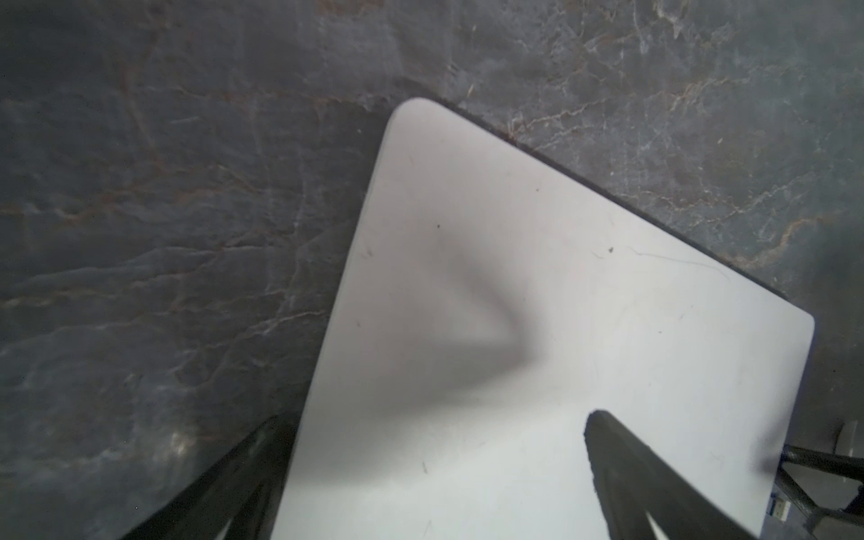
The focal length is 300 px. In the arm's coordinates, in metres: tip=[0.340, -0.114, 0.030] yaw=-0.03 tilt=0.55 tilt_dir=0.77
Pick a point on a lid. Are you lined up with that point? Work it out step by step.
Lid: at (468, 280)
Going straight down, the gripper lands at: (420, 408)
Error right in the image ≈ 0.019 m
Error up in the image ≈ 0.043 m
Image right, in the arm's axes = (cos(yaw), sin(yaw)) = (cos(-0.03), sin(-0.03)) = (1.000, -0.030)
Image up, in the arm's axes = (-sin(yaw), cos(yaw)) = (0.030, 1.000)
Move = error right * image right + error up * image up = 0.019 * (1.000, -0.030) + 0.043 * (0.030, 1.000) = (0.020, 0.042) m
Target = tip + move = (0.340, -0.114) + (0.020, 0.042) = (0.360, -0.072) m
Distance to move = sqrt(0.020^2 + 0.042^2) = 0.047 m
Lined up (within 0.02 m)? 0.047 >= 0.02, so no
